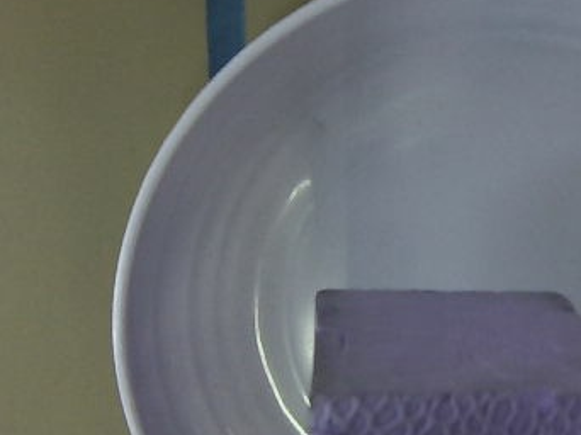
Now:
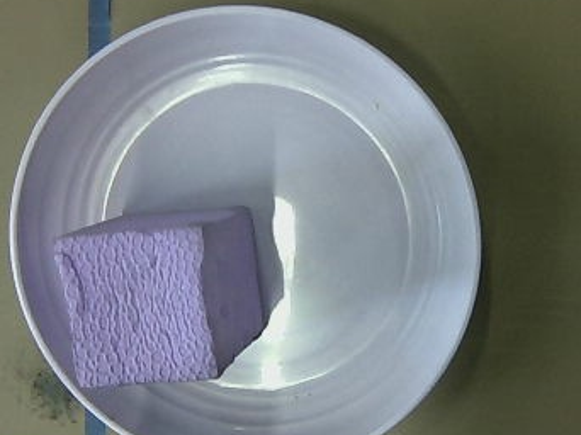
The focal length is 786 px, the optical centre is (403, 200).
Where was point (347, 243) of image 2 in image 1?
out of view
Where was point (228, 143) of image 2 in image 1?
[454, 172]
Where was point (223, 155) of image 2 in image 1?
[445, 192]
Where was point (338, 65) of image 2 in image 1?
out of view
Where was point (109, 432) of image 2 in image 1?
out of view
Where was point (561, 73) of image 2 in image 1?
out of view
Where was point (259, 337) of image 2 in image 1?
out of view
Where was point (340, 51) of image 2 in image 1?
out of view
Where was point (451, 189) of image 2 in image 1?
out of view
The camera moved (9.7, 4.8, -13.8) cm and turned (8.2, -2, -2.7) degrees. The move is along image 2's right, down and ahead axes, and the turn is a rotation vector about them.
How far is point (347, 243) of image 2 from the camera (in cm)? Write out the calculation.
In image 1: out of view, so can't triangulate
Estimated depth ~ 34.8 cm
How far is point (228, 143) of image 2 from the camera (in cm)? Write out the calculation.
In image 1: (454, 172)
Lens distortion: small
With the camera's turn undone = (454, 172) rotated by (-8.2, 2, 2.7) degrees = (481, 288)
Shift in x = 481 - 228 = 253 px
Pixels from centre = 481 - 403 = 78 px
Depth = (focal length * move right - pixels from centre * move ahead) / shift = (786 * 9.7 - 78 * (-13.8)) / 253 = (7624.2 - (-1076.4)) / 253 = 8700.6 / 253 = 34.4 cm
